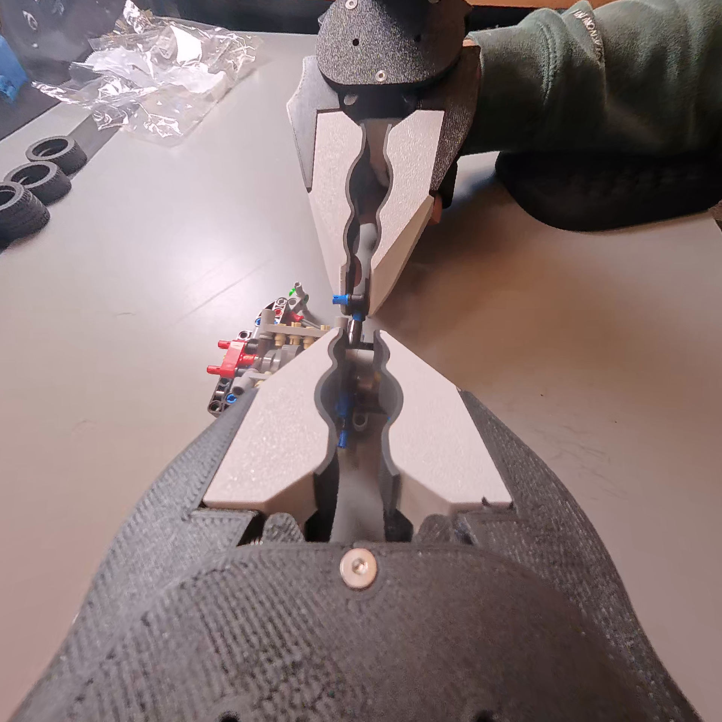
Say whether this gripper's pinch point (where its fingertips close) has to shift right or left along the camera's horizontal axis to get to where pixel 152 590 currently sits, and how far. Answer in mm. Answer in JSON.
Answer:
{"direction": "left", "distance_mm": 35}

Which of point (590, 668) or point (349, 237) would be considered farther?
point (349, 237)

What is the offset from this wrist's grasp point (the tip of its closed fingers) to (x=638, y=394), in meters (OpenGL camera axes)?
(0.165, -0.034, -0.027)

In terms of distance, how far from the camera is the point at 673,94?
0.720ft

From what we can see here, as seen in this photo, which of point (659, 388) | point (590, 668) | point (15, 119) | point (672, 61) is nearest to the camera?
point (590, 668)

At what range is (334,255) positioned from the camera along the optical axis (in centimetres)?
15.5

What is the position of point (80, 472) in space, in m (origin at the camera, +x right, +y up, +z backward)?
(-0.148, -0.059, -0.160)

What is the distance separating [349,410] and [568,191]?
251 mm

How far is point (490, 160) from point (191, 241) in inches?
11.19

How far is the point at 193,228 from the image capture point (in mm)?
250

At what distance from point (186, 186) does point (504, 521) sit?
1.132ft

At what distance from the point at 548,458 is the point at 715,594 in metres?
0.082

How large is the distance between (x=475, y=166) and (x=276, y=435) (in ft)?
1.059

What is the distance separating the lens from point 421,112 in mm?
147

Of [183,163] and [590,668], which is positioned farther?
[183,163]

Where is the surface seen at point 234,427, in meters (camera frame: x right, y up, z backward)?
(-0.034, -0.018, -0.082)

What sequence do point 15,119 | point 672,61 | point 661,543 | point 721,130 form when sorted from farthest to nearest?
point 15,119 > point 721,130 > point 672,61 > point 661,543

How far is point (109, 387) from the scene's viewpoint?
0.183 m

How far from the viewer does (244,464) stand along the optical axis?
72 millimetres

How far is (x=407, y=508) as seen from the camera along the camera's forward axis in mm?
72

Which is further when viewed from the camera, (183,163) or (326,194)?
(183,163)

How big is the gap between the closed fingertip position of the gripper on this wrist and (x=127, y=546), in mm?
116

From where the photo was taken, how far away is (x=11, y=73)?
310 mm

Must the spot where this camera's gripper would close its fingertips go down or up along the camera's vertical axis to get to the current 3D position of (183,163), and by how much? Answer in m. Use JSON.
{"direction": "up", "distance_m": 0.178}

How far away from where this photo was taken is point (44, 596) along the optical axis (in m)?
0.135

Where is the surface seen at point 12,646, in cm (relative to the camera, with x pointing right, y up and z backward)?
(-14.6, -12.0, -12.7)

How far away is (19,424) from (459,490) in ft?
0.788
